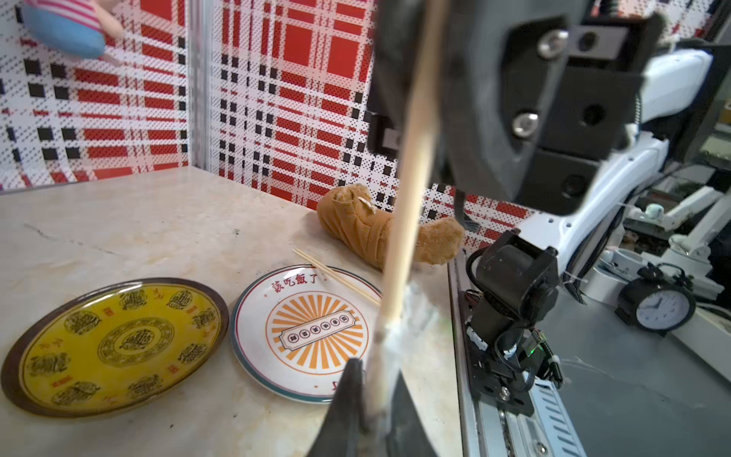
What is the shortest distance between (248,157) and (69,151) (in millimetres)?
332

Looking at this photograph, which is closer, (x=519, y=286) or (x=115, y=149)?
(x=519, y=286)

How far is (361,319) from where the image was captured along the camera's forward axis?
1.136ft

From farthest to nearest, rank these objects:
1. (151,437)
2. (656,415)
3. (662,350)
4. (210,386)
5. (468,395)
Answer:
(662,350) → (656,415) → (468,395) → (210,386) → (151,437)

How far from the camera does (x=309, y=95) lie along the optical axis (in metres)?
0.631

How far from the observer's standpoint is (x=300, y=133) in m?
0.666

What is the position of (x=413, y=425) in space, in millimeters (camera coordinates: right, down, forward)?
(11, 45, 62)

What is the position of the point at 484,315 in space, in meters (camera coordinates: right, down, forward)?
(0.154, 0.114, 0.347)

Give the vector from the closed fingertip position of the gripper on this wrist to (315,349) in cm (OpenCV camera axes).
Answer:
(-6.1, 7.8, 19.2)

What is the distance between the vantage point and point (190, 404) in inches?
8.52

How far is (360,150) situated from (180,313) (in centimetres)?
48.7

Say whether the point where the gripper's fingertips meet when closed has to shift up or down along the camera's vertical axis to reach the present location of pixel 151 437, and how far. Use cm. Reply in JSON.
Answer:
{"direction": "down", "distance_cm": 9.7}

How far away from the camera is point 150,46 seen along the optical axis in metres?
0.555

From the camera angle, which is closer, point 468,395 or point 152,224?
point 468,395

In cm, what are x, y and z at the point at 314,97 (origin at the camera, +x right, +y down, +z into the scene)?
(-13.4, -29.5, 63.1)

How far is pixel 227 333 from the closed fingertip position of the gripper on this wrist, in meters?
0.248

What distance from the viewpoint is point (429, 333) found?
1.201ft

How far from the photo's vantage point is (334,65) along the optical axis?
599 millimetres

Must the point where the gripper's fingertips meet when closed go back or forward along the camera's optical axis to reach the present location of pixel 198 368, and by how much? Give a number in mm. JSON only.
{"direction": "forward", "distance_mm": 138}

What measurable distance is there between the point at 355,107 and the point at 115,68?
19.09 inches

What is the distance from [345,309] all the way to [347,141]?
424mm

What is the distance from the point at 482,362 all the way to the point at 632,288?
446mm

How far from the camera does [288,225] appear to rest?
1.745 ft

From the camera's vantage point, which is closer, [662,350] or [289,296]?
[289,296]

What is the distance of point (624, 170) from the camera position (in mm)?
314

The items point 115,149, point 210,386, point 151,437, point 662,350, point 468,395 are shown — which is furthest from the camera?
point 115,149

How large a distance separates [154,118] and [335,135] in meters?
0.423
